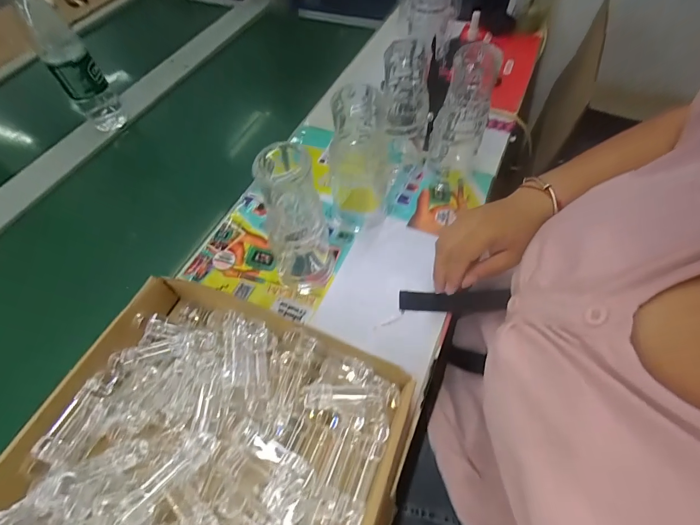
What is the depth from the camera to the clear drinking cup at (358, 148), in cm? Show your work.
Opposite edges: (355, 83), (361, 230)
Actual span across the line of sight ≈ 18.1 cm
Span in the image = √((361 - 355)² + (230 - 83)²) = 147 px
Focal length ≈ 350 px
Depth = focal length × actual span / span in the image = 350 × 18.1 / 147 = 43.1 cm
